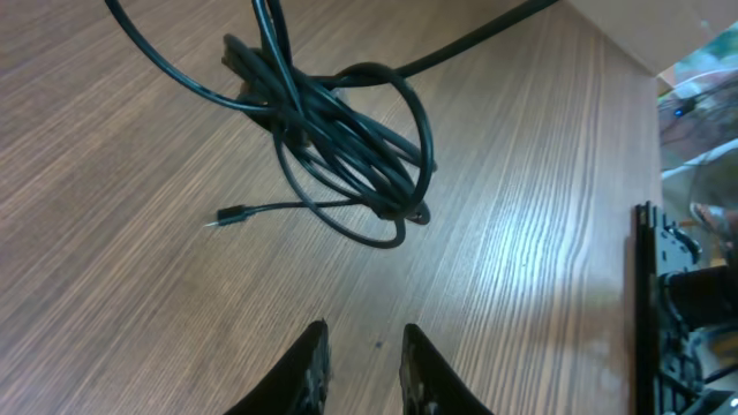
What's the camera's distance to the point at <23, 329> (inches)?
Roughly 8.7 inches.
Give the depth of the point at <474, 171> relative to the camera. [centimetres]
Roughly 42.8 centimetres.
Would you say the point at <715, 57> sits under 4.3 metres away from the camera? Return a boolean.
True
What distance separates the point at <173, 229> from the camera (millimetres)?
Roughly 274 millimetres.
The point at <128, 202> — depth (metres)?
Roughly 0.269 metres.
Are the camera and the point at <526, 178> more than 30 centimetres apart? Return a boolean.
True
